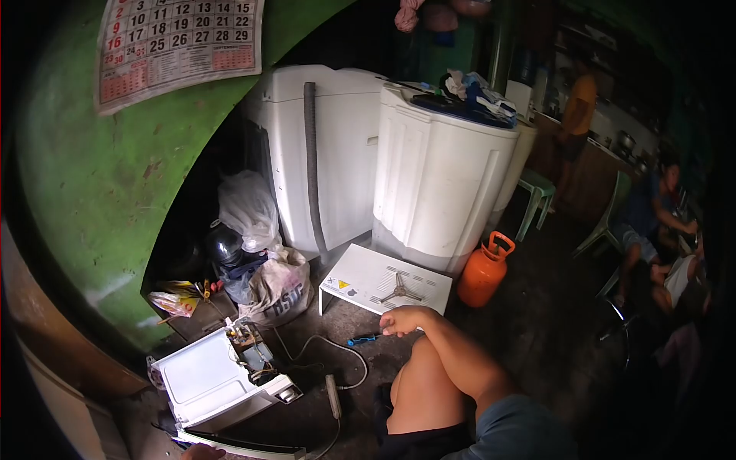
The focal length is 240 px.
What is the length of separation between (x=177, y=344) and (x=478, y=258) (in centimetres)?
136.8

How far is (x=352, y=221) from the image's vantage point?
1.10 m

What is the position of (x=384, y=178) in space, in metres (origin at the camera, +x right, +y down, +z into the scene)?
(0.094, -0.192, 0.937)

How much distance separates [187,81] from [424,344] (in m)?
0.78

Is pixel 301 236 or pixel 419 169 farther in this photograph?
pixel 301 236

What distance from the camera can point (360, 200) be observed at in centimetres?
109.5

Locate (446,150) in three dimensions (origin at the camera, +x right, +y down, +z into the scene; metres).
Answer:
(0.254, -0.228, 0.646)

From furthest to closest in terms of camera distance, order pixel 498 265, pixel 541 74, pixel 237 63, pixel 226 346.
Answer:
pixel 541 74 → pixel 498 265 → pixel 226 346 → pixel 237 63

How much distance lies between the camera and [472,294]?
92.1cm

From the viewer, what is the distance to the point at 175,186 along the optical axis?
0.49 metres

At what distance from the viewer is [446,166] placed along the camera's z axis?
2.223ft

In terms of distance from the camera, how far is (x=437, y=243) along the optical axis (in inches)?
34.52

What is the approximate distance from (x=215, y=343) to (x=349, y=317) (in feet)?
1.92

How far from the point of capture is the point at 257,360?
602 mm

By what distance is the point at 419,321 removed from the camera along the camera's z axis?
487 mm

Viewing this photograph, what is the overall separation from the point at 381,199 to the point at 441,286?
1.437 ft

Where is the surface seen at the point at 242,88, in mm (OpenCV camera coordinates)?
(-315, -368, 489)

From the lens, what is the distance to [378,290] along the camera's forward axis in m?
0.83

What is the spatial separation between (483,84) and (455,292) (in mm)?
987

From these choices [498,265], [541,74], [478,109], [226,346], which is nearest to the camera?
[226,346]

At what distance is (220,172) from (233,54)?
0.63m

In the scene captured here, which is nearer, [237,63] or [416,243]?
[237,63]

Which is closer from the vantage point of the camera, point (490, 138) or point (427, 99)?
point (490, 138)
